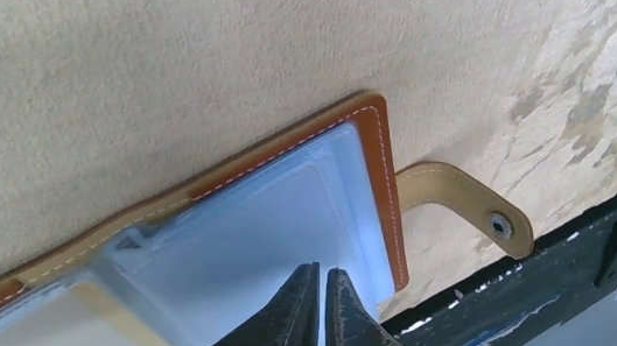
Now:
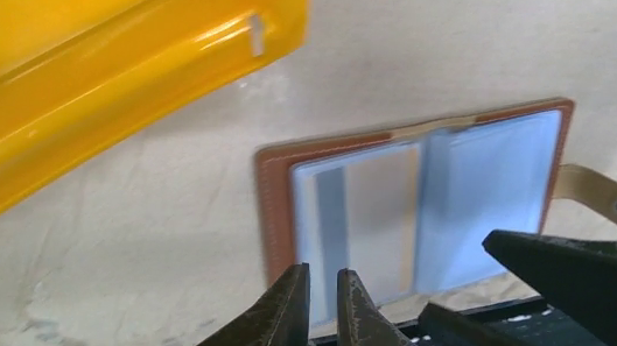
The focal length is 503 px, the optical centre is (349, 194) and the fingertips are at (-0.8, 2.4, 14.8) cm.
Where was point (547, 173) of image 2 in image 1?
[374, 200]
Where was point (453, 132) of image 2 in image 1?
[151, 231]
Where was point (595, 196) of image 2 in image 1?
[467, 203]
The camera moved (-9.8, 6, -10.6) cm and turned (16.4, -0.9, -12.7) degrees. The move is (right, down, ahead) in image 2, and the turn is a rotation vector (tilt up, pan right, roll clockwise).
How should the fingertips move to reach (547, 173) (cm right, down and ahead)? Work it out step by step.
Same point in image 1: (374, 200)
Lens distortion: small
With the camera's turn undone = (374, 200) rotated by (-16.4, 0.9, 12.7) degrees = (365, 354)
Disparity in x = 365 - 547 = -182 px
Pixels from centre = 365 - 349 = 16 px
Depth = (focal length * move right - pixels from centre * move ahead) / disparity = (503 * (-9.8) - 16 * (-10.6)) / (-182) = (-4929.4 - (-169.6)) / (-182) = -4759.8 / (-182) = 26.2 cm
Right of the camera = (x - centre x) * depth / focal length = (547 - 349) * 26.2 / 503 = 10.3 cm
Down from the camera = (y - centre y) * depth / focal length = (173 - 194) * 26.2 / 503 = -1.1 cm
From the fingertips = (right, down, depth) - fingertips = (10.3, -1.1, 26.2) - (-0.8, 2.4, 14.8) = (11.1, -3.5, 11.4) cm
Would closing now pinch that exact spot? no
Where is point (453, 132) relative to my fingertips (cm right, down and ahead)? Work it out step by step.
Same point in image 1: (151, 231)
Lens distortion: small
With the camera's turn undone = (151, 231) rotated by (-16.4, 0.9, 12.7) degrees = (130, 334)
Disparity in x = 130 - 453 = -323 px
Pixels from centre = 130 - 349 = -219 px
Depth = (focal length * move right - pixels from centre * move ahead) / disparity = (503 * (-9.8) - (-219) * (-10.6)) / (-323) = (-4929.4 - 2321.4) / (-323) = -7250.8 / (-323) = 22.4 cm
Right of the camera = (x - centre x) * depth / focal length = (453 - 349) * 22.4 / 503 = 4.6 cm
Down from the camera = (y - centre y) * depth / focal length = (132 - 194) * 22.4 / 503 = -2.8 cm
From the fingertips = (right, down, depth) - fingertips = (4.6, -2.8, 22.4) - (-0.8, 2.4, 14.8) = (5.4, -5.2, 7.6) cm
Would closing now pinch that exact spot? no
